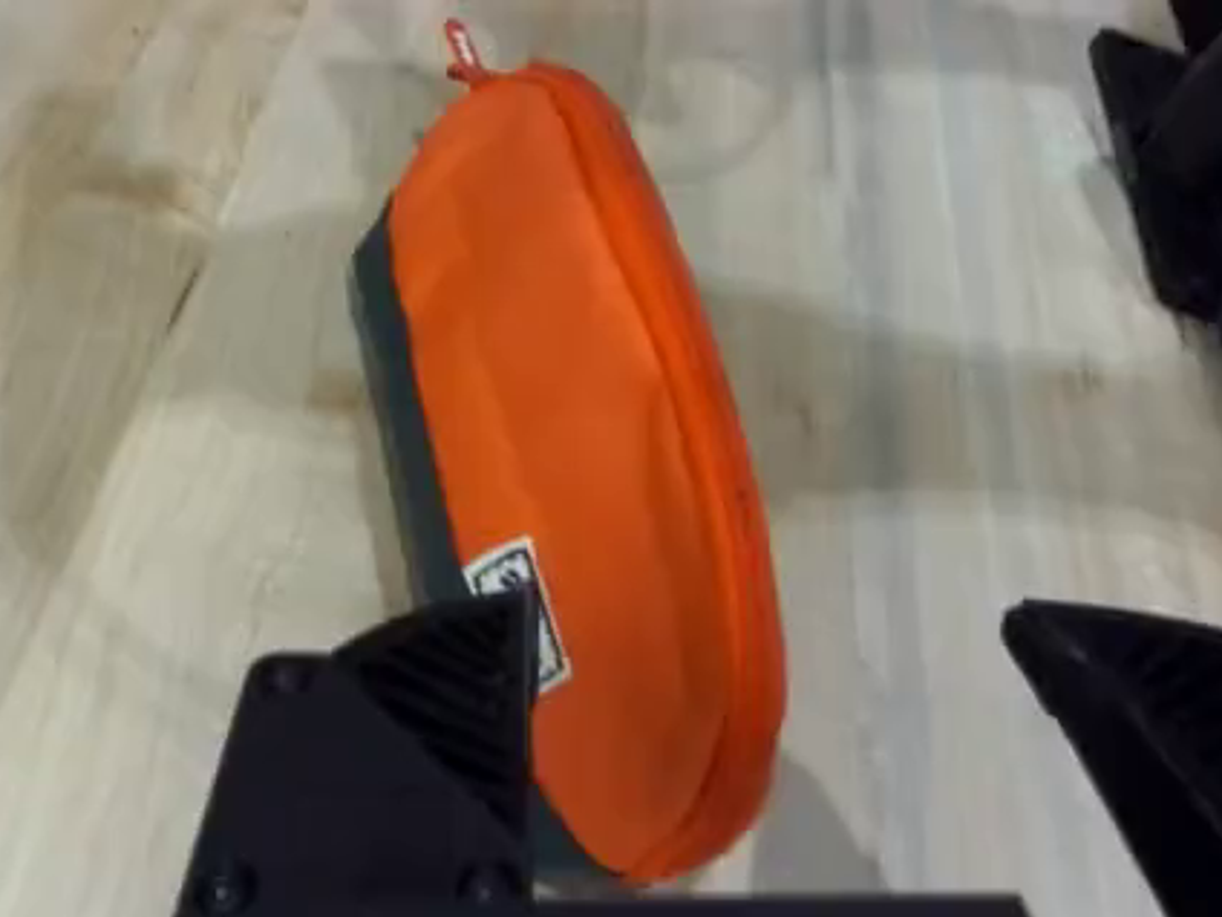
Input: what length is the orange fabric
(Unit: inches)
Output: 8.5 in.
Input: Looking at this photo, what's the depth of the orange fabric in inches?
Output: Roughly 9.6 in from the viewpoint.
